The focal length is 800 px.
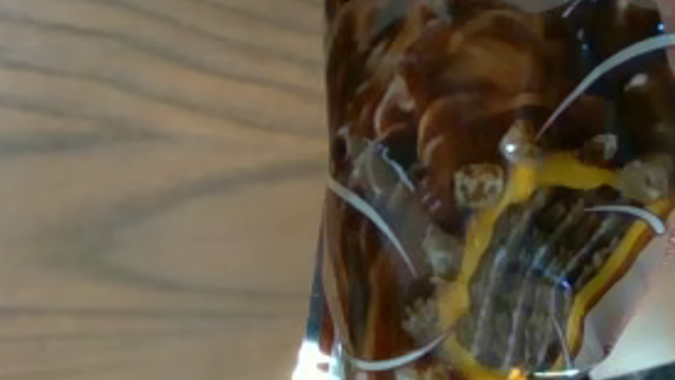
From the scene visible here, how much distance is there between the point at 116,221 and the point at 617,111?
158 millimetres

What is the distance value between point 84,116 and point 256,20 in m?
0.041

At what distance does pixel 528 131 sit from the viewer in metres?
0.074

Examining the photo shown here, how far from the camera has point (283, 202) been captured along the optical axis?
233 mm

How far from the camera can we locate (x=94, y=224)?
0.205m

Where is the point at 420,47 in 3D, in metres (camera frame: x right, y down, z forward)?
(0.008, -0.014, 0.078)

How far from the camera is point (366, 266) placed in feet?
0.262

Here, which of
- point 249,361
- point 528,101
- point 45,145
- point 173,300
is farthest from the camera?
point 249,361

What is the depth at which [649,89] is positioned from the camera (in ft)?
0.243

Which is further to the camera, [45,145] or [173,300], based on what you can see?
[173,300]

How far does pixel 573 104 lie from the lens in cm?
7.4

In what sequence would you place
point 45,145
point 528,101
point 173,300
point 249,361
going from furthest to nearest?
point 249,361 → point 173,300 → point 45,145 → point 528,101

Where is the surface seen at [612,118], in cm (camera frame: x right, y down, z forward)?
(2.7, -0.7, 7.4)

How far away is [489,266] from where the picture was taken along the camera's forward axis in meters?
0.076

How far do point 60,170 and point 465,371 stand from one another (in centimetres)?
13.0

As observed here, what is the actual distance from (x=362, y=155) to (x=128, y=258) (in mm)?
158

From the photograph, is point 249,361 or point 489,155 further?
point 249,361

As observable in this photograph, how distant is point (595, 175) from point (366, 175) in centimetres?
2.2

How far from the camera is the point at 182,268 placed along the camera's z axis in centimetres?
24.1

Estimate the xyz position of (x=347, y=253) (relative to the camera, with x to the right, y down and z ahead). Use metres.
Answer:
(0.001, 0.006, 0.082)

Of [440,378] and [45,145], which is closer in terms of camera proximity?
[440,378]

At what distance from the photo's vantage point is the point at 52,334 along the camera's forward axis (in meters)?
0.243

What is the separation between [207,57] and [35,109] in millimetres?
35
